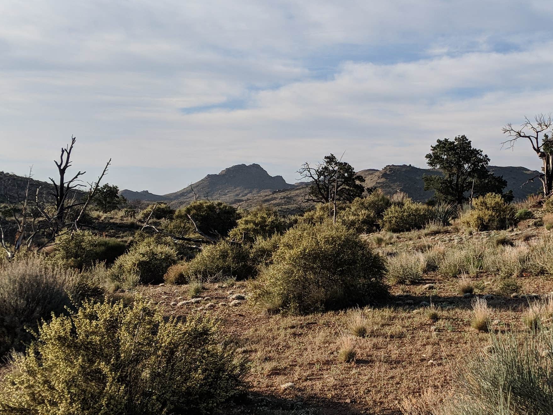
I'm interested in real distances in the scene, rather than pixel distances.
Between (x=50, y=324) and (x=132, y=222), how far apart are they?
25956mm

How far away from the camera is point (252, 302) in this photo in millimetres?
12958

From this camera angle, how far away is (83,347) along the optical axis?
260 inches

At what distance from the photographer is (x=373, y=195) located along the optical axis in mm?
35740

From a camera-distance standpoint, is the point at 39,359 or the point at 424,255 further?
the point at 424,255

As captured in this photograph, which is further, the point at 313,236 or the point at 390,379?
the point at 313,236

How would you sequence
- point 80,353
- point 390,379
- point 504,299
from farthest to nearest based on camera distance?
point 504,299, point 390,379, point 80,353

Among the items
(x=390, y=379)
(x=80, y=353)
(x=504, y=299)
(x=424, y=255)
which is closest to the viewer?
(x=80, y=353)

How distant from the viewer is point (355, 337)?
952 centimetres

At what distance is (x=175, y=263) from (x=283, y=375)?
430 inches

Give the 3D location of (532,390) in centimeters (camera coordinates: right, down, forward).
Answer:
(182, 131, 447)

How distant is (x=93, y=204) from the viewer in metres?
43.4

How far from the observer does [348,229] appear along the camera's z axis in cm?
1299

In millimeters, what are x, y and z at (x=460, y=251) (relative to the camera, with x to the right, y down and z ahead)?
(4373, 1058, 15346)

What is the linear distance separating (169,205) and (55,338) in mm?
41273

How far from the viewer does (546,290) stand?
11.4 metres

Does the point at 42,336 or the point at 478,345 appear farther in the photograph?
the point at 478,345

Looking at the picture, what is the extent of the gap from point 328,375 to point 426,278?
22.4 feet

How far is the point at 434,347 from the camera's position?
873 centimetres

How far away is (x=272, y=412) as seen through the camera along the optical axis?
6734 millimetres

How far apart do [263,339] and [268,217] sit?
18576mm

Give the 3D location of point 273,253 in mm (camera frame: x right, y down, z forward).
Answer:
(-8, 1153, 16816)

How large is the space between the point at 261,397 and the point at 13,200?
45.7 m
